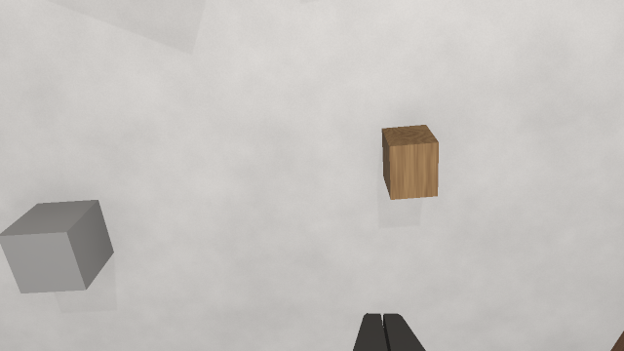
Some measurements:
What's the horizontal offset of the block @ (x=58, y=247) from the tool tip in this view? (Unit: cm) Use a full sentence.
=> In the left-right direction, the block @ (x=58, y=247) is displaced from the claw by 17.3 cm to the left.
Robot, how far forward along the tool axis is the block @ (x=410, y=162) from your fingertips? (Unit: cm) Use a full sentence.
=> In the pointing direction, the distance still to close between the jaws and the block @ (x=410, y=162) is 13.8 cm.
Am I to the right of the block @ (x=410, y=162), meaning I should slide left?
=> no
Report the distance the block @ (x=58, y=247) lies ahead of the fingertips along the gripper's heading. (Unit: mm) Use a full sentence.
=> Ignoring sideways offset, the block @ (x=58, y=247) is ahead of the fingertips along the tool axis by 126 mm.
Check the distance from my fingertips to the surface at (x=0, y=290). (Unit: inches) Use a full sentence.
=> The Euclidean distance from the gripper fingertips to the surface at (x=0, y=290) is 13.0 in.
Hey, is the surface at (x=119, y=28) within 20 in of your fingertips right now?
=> yes
